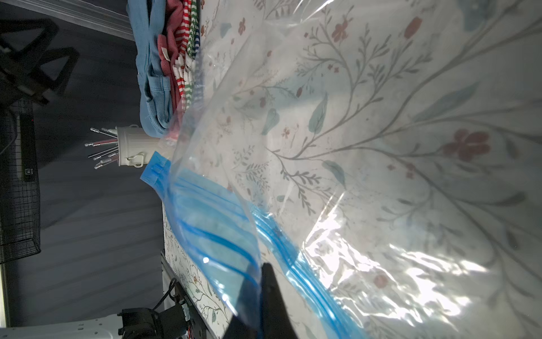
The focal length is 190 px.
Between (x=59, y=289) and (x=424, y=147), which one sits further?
(x=59, y=289)

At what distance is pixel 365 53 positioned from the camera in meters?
0.129

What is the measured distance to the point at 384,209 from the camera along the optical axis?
126 millimetres

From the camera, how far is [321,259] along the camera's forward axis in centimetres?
16.7

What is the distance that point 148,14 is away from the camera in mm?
310

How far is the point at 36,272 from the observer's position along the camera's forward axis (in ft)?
1.676

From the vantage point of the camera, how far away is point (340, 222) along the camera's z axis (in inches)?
5.93

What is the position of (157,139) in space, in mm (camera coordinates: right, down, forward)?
(-266, -64, 484)

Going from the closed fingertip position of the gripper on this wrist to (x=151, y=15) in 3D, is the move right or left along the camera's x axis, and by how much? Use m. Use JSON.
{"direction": "left", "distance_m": 0.175}

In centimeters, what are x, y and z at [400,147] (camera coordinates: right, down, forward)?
(8.5, -1.1, 11.7)

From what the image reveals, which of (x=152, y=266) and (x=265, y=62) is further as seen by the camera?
(x=152, y=266)

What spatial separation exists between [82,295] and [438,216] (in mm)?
858

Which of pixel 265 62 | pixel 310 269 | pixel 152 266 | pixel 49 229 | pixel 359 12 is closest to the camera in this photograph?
pixel 359 12

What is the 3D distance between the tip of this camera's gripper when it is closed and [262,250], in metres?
0.142

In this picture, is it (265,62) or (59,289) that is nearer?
(265,62)

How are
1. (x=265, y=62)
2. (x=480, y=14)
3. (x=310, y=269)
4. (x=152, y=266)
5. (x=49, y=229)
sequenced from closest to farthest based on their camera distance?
(x=480, y=14) < (x=310, y=269) < (x=265, y=62) < (x=49, y=229) < (x=152, y=266)

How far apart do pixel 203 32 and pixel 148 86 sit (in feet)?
0.412

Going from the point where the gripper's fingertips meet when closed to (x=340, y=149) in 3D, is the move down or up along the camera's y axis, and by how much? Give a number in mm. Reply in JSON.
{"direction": "up", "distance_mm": 62}

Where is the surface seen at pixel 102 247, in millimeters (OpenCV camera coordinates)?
(-502, 238, 595)

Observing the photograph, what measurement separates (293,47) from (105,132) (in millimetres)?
516

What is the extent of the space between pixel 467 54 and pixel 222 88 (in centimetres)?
25.2

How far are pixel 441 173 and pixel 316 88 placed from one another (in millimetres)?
100

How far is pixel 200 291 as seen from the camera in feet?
1.329

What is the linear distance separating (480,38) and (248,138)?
0.635ft

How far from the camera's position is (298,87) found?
0.175 meters

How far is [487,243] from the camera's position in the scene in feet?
0.304

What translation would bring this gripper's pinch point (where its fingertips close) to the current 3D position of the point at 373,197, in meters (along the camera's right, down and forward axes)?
(0.076, -0.030, 0.036)
